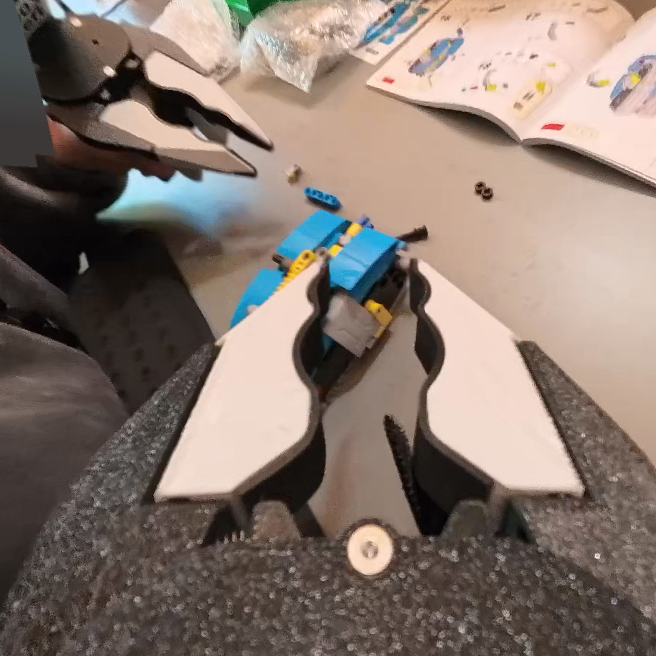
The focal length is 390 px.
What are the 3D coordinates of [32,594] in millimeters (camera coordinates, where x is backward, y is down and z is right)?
(-58, 34, -38)

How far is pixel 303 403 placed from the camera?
80 mm

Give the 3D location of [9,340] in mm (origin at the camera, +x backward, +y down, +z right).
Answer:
(-263, 6, -190)

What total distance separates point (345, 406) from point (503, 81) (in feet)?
0.835

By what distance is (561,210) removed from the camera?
21.8 cm

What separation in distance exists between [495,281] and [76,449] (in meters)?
0.261

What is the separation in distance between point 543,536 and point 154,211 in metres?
0.461

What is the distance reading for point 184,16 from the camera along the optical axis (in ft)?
1.556

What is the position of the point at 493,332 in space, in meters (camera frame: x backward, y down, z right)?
(-0.093, 0.001, 0.042)

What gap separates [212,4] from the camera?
1.521 feet

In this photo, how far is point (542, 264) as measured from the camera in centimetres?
21.2

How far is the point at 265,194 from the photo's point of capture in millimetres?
358

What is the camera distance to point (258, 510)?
63 millimetres

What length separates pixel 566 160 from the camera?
229mm

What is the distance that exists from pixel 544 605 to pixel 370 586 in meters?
0.021

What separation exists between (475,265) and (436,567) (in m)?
0.210

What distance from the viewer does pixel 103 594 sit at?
2.25 inches
